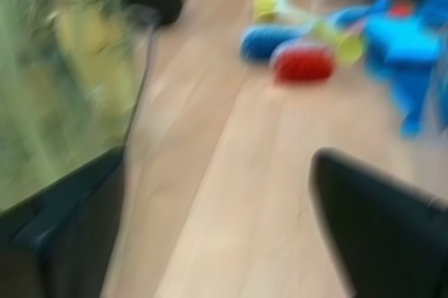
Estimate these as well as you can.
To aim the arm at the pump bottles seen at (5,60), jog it 8.6 cm to the left and 1.6 cm up.
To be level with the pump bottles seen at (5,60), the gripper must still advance 6.0 cm.
